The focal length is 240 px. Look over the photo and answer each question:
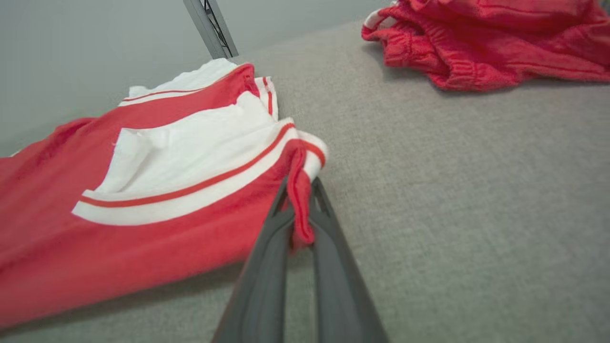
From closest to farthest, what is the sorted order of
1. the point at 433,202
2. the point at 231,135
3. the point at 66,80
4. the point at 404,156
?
1. the point at 433,202
2. the point at 404,156
3. the point at 231,135
4. the point at 66,80

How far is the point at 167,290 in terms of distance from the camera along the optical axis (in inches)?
4.69

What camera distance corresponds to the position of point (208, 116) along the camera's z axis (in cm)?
19.3

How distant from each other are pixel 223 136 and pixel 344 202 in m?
0.101

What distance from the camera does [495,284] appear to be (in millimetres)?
93

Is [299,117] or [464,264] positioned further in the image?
[299,117]

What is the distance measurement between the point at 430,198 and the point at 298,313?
0.085 m

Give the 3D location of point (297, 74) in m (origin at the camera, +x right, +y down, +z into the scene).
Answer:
(-0.005, -0.097, 0.239)

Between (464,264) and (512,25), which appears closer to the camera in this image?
(464,264)

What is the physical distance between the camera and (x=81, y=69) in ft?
1.977

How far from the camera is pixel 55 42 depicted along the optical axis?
547mm

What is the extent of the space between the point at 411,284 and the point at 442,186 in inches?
2.12

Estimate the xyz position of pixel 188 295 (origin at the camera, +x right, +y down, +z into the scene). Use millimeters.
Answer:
(-57, 63, 115)

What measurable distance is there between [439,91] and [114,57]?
76.4cm

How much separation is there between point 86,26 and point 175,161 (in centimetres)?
66.2

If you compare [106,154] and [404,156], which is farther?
[106,154]

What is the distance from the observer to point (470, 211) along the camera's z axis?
11.2cm

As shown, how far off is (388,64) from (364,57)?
5.6 cm

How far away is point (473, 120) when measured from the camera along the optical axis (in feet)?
0.478

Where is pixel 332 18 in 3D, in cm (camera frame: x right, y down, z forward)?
(7.6, -38.4, 59.2)

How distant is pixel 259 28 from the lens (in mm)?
596

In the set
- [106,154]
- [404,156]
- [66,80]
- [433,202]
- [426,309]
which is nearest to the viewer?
[426,309]

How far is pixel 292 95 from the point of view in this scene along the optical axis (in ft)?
0.689
